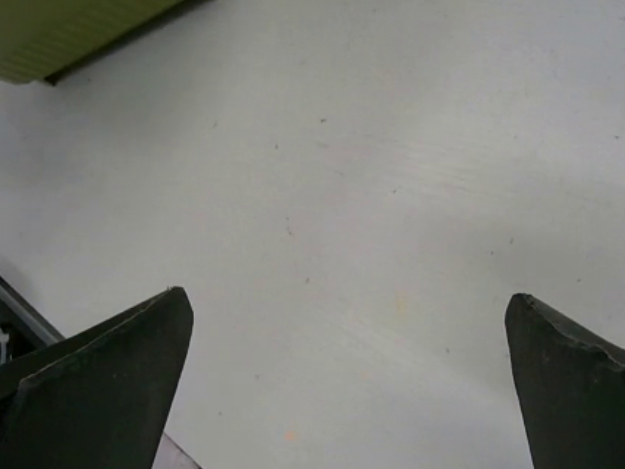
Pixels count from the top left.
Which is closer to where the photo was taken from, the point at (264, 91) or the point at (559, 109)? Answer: the point at (559, 109)
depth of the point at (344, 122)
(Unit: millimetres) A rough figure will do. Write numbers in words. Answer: three hundred twenty-eight millimetres
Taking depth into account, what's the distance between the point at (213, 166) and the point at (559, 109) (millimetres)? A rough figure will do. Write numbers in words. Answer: two hundred thirty-five millimetres
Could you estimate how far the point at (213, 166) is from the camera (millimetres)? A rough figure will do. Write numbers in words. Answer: four hundred millimetres
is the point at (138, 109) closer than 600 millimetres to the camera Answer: yes
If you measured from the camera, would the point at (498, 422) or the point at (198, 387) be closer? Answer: the point at (498, 422)
